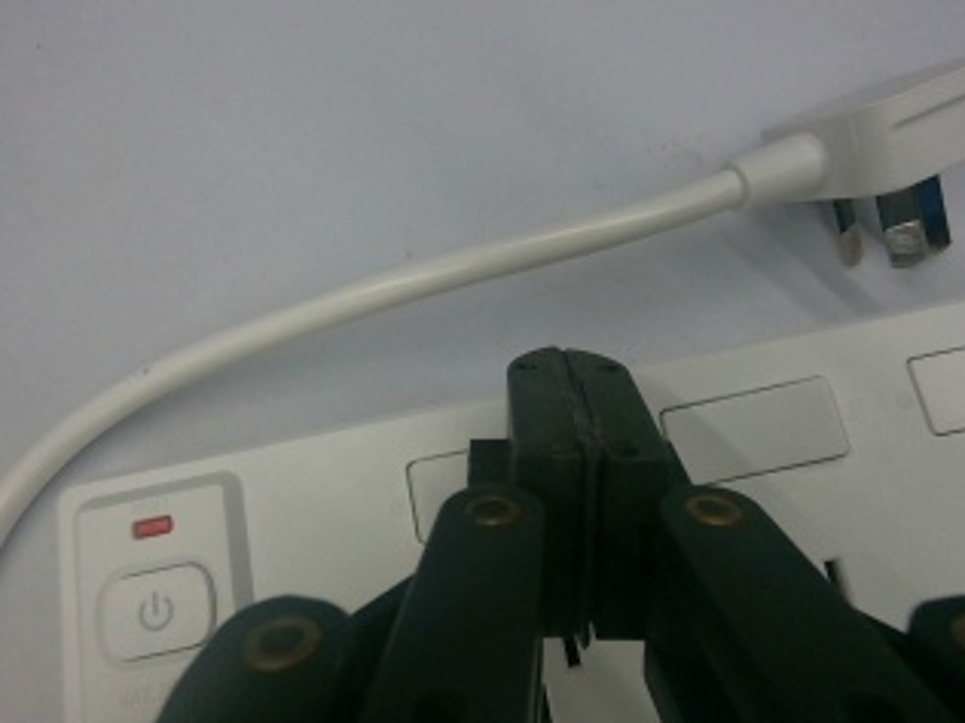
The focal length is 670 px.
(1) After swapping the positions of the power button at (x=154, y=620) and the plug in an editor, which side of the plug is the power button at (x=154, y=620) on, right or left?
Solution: Right.
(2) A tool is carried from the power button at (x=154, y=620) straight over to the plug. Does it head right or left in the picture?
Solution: Right.
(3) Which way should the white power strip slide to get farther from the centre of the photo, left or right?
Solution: Right.
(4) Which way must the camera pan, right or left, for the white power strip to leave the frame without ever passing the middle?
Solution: Left.
